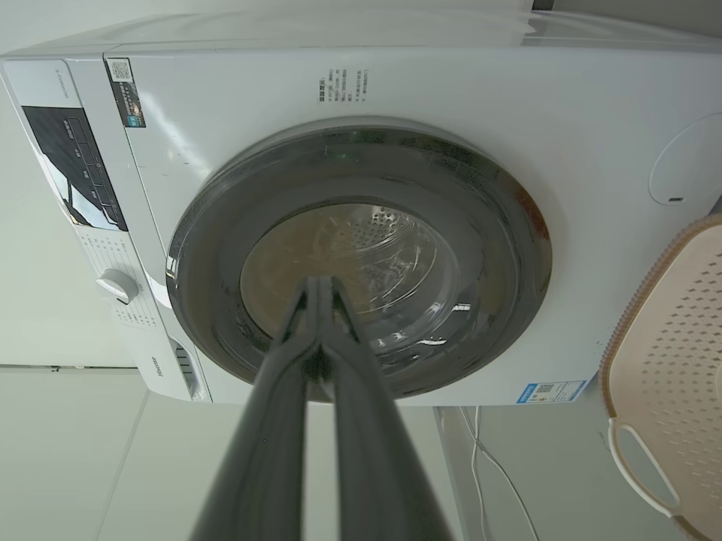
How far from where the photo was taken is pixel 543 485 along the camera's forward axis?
0.932m

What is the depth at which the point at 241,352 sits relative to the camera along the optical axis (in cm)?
55.3

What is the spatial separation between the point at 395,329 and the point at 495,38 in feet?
1.405

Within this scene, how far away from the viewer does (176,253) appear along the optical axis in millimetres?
402

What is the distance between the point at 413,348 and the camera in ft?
2.019

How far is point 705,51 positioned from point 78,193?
2.260 ft

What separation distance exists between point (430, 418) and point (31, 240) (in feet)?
5.099

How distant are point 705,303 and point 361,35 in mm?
497

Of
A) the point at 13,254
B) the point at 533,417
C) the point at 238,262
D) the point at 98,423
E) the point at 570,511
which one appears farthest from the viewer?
the point at 98,423

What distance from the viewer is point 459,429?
4.778 ft

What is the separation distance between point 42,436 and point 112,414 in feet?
0.837

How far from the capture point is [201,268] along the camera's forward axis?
432 mm

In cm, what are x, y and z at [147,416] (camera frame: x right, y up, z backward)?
(-82.5, -56.7, -133.7)

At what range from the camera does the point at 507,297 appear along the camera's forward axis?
19.93 inches

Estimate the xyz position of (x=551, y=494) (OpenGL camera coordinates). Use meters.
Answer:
(0.437, -0.518, -0.898)

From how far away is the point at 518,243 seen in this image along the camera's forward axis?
0.441 meters

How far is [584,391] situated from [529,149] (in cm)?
58.3

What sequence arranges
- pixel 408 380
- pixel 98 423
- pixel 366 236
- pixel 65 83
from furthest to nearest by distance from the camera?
pixel 98 423 → pixel 408 380 → pixel 366 236 → pixel 65 83

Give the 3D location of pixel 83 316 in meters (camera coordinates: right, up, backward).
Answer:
(-1.080, -0.181, -1.312)

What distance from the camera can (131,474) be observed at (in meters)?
1.186

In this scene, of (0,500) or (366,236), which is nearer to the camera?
(366,236)

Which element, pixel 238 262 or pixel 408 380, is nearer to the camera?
pixel 238 262
